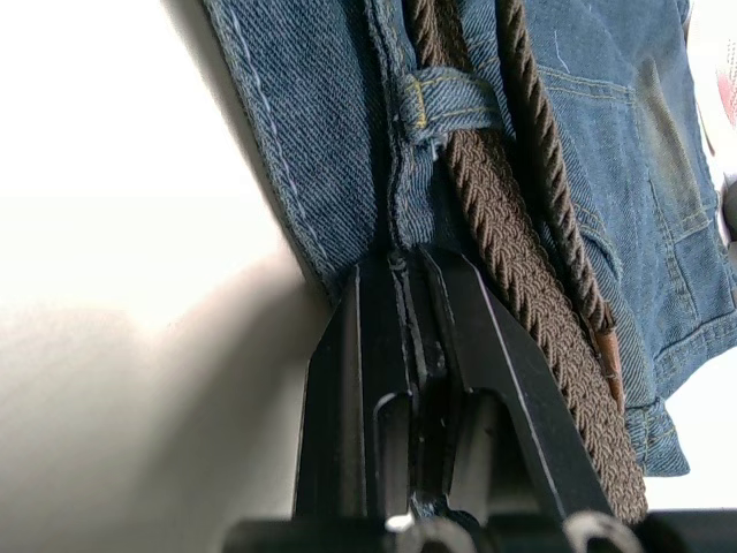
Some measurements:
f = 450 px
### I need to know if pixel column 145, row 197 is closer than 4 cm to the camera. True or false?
False

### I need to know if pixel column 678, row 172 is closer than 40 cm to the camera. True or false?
True

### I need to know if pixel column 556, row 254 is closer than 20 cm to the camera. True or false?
True

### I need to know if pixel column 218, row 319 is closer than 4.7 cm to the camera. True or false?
False

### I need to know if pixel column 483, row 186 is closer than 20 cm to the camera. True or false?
True

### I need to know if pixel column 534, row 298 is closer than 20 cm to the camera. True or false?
True

